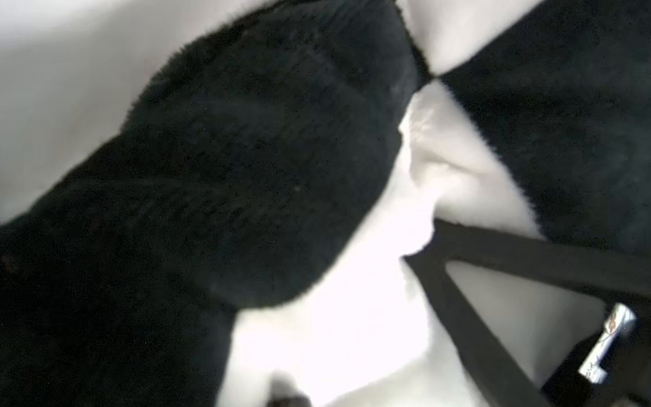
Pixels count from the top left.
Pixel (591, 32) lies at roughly 11 centimeters from the camera.
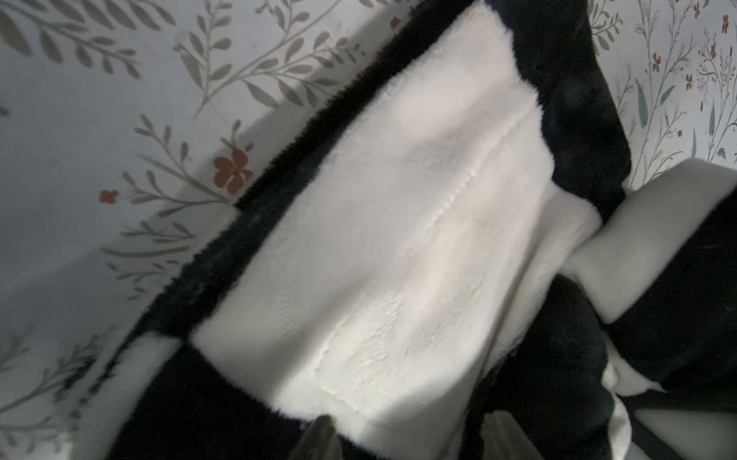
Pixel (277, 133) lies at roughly 12 centimeters from the camera.
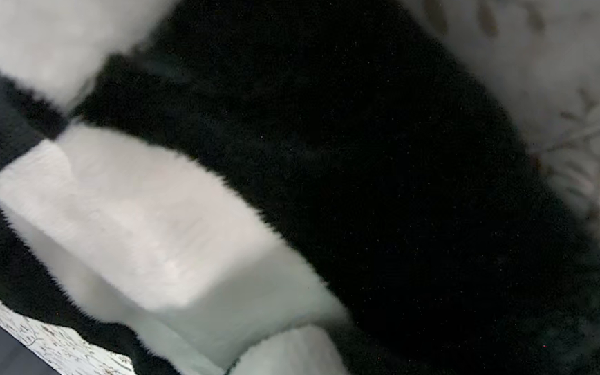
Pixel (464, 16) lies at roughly 7 centimeters from the camera.
